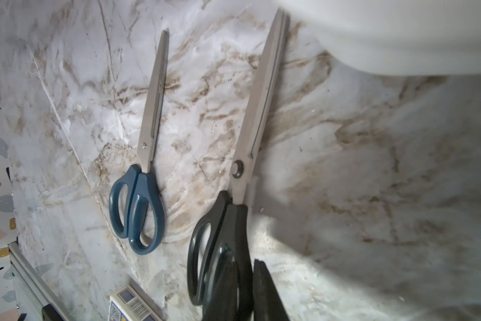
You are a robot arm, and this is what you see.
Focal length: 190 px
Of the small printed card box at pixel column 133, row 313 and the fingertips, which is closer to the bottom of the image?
the small printed card box at pixel column 133, row 313
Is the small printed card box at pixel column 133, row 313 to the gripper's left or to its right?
left
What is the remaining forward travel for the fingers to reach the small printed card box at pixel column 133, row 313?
around 3.5 cm
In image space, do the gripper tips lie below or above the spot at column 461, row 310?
above
